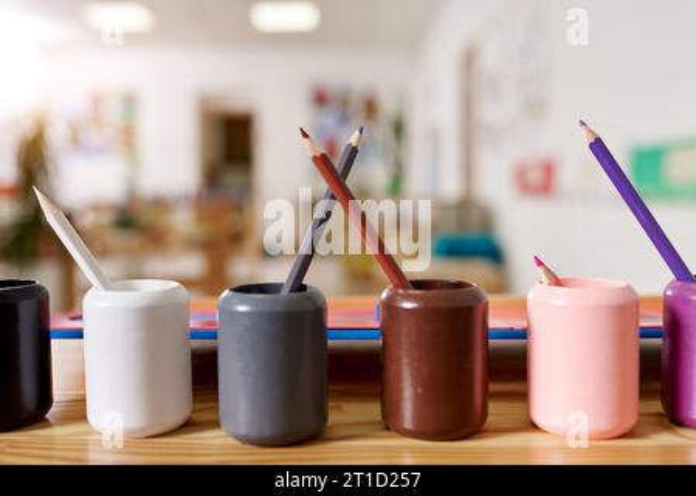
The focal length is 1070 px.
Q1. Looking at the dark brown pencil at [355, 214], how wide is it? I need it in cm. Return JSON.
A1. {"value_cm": 0.8}

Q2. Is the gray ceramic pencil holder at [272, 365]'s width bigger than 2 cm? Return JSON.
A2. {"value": true}

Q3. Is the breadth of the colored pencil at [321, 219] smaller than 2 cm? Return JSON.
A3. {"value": true}

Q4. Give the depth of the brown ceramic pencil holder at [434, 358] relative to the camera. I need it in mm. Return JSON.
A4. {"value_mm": 564}

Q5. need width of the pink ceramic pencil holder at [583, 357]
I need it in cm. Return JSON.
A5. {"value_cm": 5.9}

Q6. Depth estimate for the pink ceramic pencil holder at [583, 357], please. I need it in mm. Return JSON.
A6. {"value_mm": 570}

